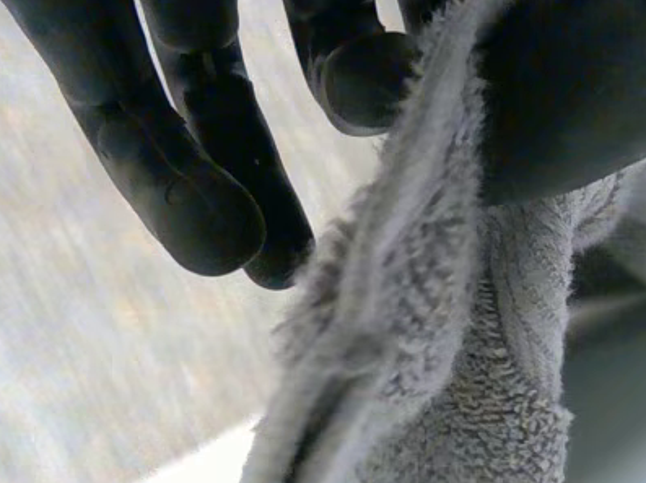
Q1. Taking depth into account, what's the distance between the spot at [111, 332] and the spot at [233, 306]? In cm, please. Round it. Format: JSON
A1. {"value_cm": 11}

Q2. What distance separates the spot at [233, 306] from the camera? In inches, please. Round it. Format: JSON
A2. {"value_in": 23}

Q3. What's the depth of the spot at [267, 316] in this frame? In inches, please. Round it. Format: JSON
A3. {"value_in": 24}

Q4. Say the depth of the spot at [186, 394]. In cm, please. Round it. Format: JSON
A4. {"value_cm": 59}

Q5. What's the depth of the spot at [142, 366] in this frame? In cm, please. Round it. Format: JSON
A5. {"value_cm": 58}

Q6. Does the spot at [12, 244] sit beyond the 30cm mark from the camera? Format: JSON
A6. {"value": true}

